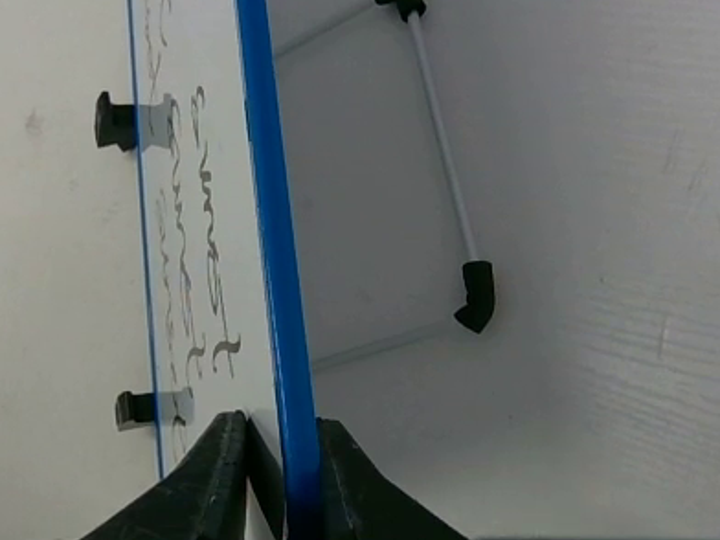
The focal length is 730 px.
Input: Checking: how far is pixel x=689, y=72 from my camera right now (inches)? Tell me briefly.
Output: The depth of pixel x=689, y=72 is 10.4 in.
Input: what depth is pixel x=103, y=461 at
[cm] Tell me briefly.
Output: Relative to the camera, pixel x=103, y=461 sits at a depth of 34.0 cm.
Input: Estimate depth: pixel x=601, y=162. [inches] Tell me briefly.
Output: The depth of pixel x=601, y=162 is 10.6 in.
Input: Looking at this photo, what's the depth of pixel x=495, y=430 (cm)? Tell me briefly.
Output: From where the picture was taken, pixel x=495, y=430 is about 26.3 cm away.
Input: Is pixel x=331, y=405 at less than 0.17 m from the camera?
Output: Nope
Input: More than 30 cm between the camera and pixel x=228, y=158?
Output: Nope
